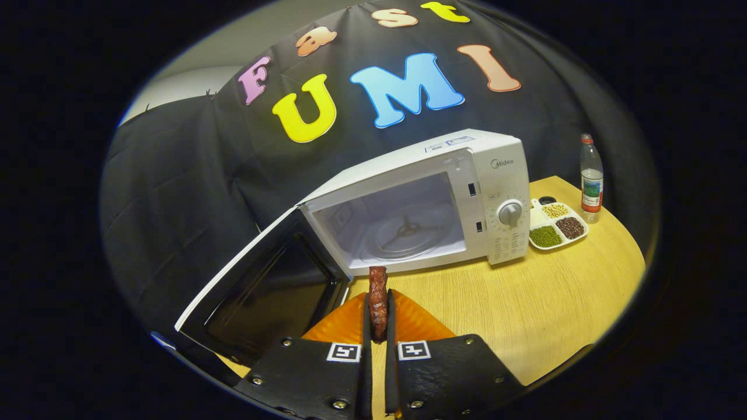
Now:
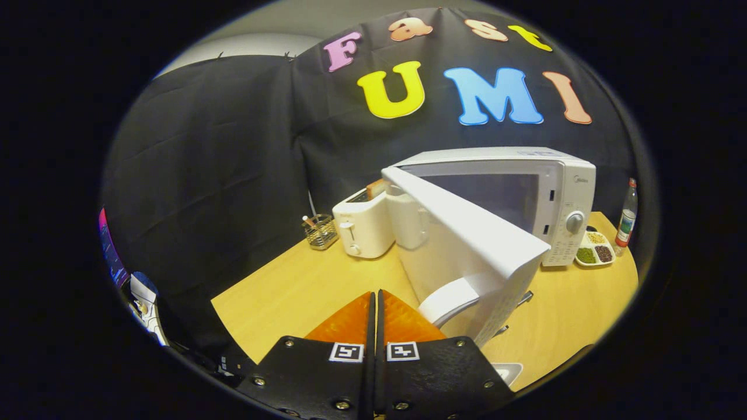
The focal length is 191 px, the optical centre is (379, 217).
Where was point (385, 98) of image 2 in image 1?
[300, 121]
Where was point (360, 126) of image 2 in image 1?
[285, 155]
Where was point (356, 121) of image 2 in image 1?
[280, 152]
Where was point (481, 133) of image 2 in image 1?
[401, 131]
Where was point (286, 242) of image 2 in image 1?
hidden
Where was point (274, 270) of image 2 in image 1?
hidden
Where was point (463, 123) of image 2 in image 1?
[379, 127]
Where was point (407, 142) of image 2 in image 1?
[329, 162]
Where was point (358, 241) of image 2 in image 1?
hidden
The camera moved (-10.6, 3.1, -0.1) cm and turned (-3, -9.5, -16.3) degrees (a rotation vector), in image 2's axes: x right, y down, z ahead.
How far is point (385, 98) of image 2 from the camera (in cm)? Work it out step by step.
In image 1: (300, 121)
Lens distortion: too large to triangulate
Depth by eye: about 68.3 cm
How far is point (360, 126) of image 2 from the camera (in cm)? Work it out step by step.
In image 1: (285, 155)
Lens distortion: too large to triangulate
Depth by eye: about 78.7 cm
